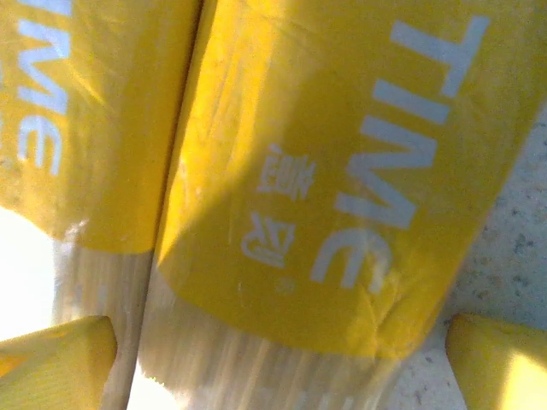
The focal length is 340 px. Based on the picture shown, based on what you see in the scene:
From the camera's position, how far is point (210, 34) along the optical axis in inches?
2.54

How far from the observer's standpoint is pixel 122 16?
2.69 inches

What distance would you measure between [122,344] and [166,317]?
0.029 metres

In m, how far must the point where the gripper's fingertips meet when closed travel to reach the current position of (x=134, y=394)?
0.045

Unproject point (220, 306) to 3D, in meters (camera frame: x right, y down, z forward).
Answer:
(-0.011, 0.020, 0.070)

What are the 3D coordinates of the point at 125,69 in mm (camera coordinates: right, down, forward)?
(-32, -30, 71)

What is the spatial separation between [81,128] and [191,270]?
0.041 meters

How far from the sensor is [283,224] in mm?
62

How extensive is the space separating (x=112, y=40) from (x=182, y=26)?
1.5cm

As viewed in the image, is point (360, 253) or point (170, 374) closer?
point (360, 253)

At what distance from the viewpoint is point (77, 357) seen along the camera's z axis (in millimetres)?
77

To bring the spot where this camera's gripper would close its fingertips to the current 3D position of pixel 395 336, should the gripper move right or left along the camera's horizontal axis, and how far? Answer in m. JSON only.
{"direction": "right", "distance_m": 0.024}

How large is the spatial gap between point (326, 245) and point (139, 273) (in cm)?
5.3

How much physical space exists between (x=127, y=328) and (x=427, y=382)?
3.52 inches

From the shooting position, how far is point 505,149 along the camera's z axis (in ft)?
0.204

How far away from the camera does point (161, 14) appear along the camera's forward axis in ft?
0.225

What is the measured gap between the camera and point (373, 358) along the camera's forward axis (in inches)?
2.83

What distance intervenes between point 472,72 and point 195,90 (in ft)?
0.168

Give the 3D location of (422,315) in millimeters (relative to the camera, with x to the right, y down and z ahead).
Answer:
(32, 23, 71)

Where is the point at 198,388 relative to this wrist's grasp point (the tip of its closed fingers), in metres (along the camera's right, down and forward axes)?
(-0.020, 0.009, -0.012)

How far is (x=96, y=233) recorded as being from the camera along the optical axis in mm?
83

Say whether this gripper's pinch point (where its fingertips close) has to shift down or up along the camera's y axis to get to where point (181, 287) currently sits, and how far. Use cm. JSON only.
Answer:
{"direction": "up", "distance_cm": 1.7}

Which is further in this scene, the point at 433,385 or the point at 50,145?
the point at 433,385

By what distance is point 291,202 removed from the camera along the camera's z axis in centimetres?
6.1
